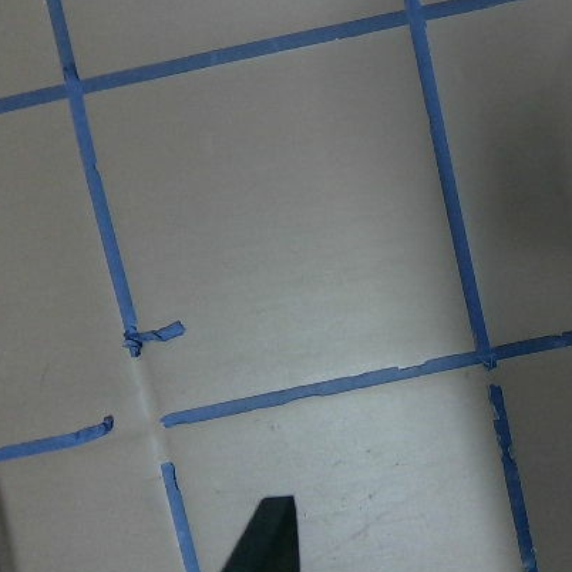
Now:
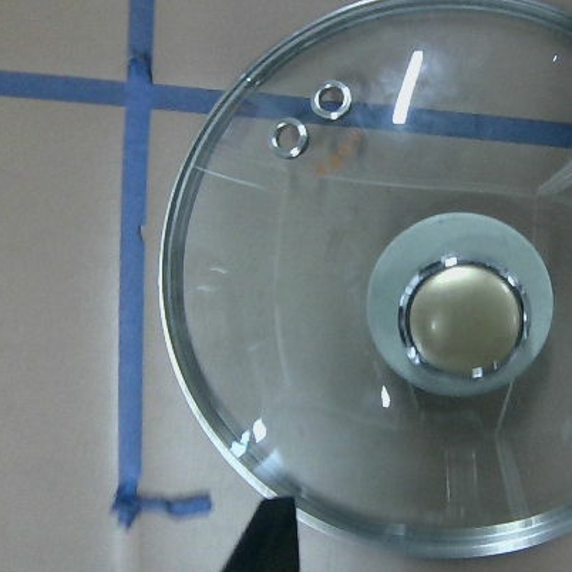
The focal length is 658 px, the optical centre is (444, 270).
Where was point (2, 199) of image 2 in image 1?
[14, 176]
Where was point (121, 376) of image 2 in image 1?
[108, 261]
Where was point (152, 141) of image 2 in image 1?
[88, 115]
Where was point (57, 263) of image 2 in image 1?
[54, 204]
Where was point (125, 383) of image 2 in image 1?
[112, 264]
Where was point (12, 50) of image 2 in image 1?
out of view
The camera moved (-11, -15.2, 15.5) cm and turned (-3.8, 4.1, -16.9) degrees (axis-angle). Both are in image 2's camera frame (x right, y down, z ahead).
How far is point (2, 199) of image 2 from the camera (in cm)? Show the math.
Match in image 1: (14, 176)
Lens distortion: small
Without the rotation = (14, 176) rotated by (3.8, -4.1, 16.9) degrees = (-8, -12)
Shift in y = -12 − 199 = -211 px
Pixels from centre = -12 − 270 = -282 px
Depth = (focal length × move down − pixels from centre × move ahead) ÷ shift = (658 × (-15.2) − (-282) × 15.5) ÷ (-211) = (-10001.6 − (-4371)) ÷ (-211) = -5630.6 ÷ (-211) = 26.7 cm
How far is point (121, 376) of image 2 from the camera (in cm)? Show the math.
Match in image 1: (108, 261)
Lens distortion: small
Without the rotation = (108, 261) rotated by (3.8, -4.1, 16.9) degrees = (69, 107)
Shift in y = 107 − 376 = -269 px
Pixels from centre = 107 − 270 = -163 px
Depth = (focal length × move down − pixels from centre × move ahead) ÷ shift = (658 × (-15.2) − (-163) × 15.5) ÷ (-269) = (-10001.6 − (-2526.5)) ÷ (-269) = -7475.1 ÷ (-269) = 27.8 cm
